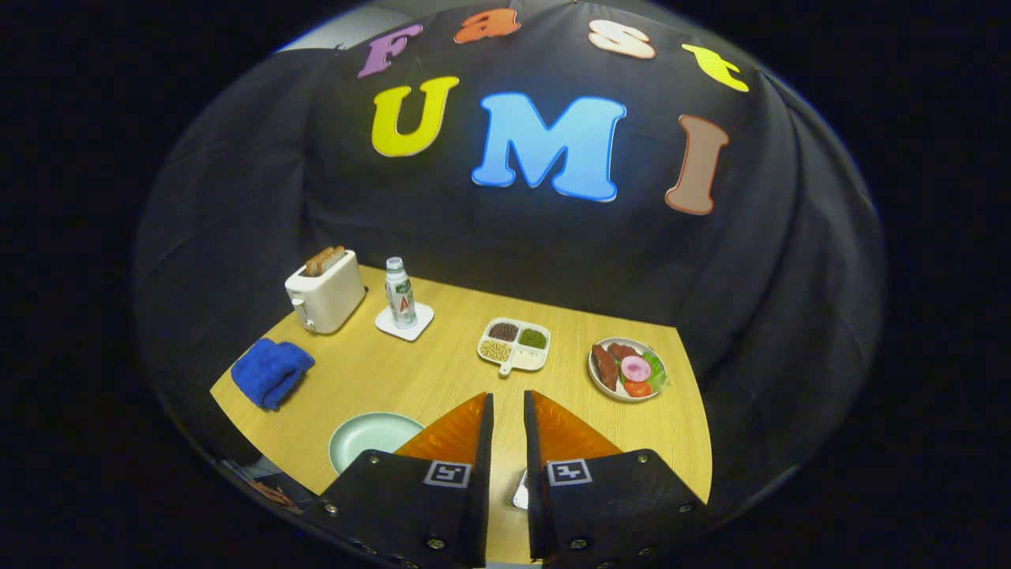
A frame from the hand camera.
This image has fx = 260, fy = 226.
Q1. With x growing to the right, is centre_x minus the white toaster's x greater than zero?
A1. yes

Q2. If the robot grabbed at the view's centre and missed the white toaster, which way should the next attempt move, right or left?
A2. left

